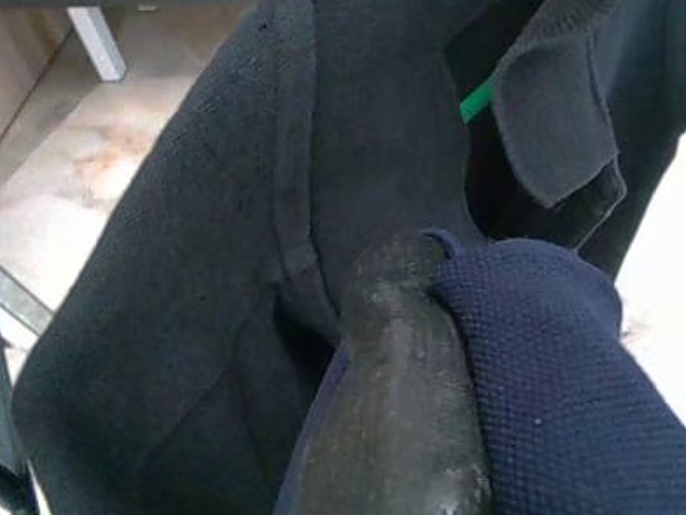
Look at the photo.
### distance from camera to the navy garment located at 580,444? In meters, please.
Approx. 0.057 meters.

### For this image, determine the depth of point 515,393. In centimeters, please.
Approx. 6.0 centimeters.

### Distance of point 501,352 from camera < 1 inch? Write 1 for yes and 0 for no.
0

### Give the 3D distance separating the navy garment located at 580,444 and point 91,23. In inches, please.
Approx. 53.4 inches.

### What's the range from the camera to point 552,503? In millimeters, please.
Approx. 56 millimeters.

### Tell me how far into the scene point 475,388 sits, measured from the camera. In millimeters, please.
Approx. 63 millimeters.

